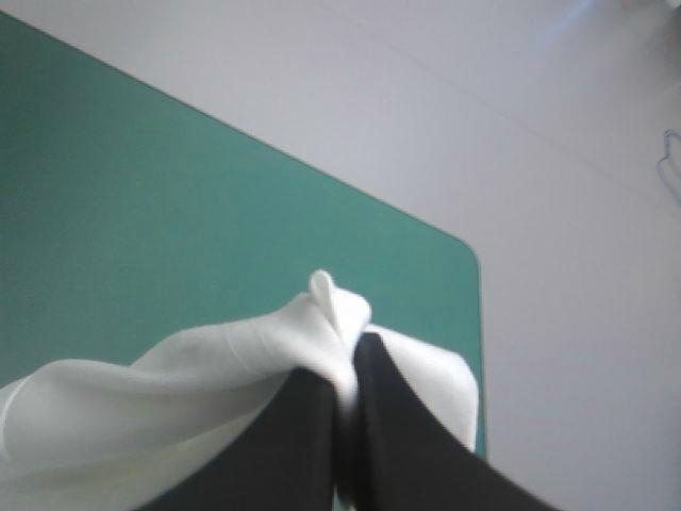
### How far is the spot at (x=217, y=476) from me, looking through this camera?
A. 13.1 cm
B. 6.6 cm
B

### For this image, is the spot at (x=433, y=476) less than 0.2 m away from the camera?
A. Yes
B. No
A

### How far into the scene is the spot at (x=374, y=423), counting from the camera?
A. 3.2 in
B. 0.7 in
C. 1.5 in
A

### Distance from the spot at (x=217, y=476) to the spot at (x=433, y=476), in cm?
2.7 cm

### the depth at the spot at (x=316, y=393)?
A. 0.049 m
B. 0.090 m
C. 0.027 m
B

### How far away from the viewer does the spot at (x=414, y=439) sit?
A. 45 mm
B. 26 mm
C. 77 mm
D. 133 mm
C

